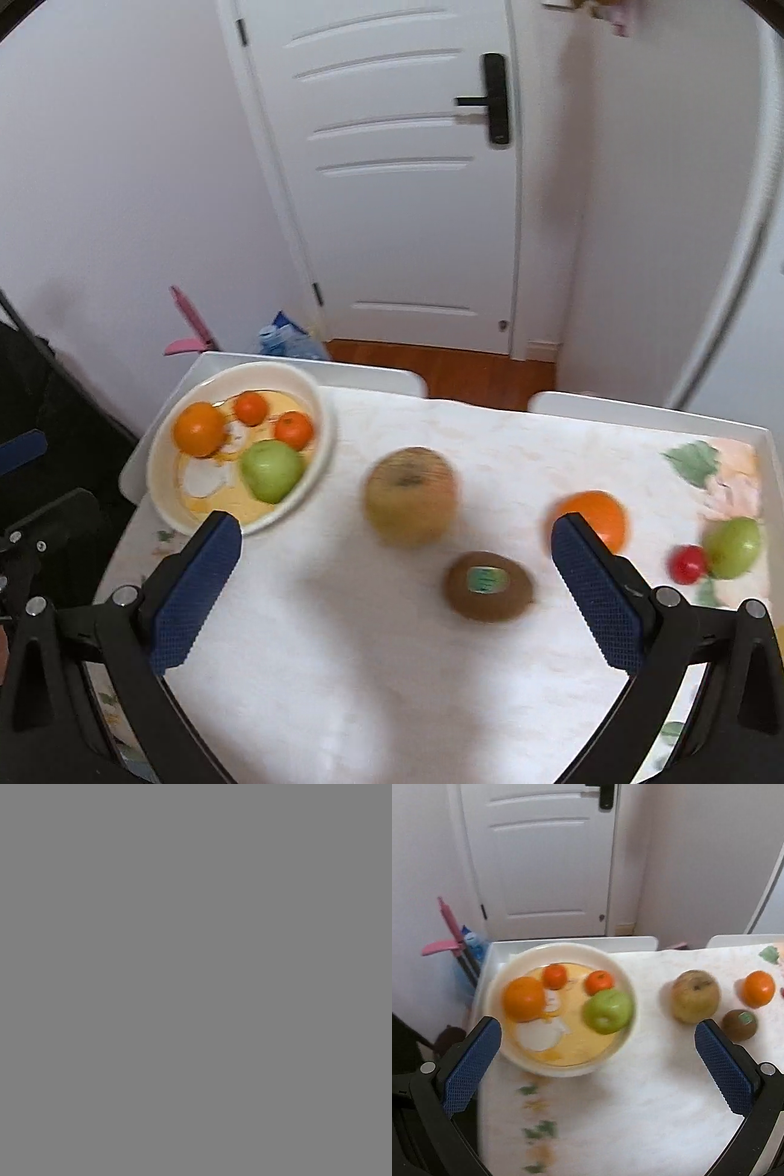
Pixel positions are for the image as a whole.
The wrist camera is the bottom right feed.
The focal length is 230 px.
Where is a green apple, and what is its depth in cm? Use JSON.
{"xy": [608, 1011], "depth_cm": 24.9}
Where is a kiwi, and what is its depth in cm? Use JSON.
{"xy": [739, 1024], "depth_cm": 25.6}
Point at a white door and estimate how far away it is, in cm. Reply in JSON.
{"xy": [541, 837], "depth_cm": 98.9}
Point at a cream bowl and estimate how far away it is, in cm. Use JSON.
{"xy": [620, 968], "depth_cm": 32.0}
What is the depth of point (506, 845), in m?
0.981
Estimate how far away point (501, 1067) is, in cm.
23.2
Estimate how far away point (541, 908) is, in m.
1.300
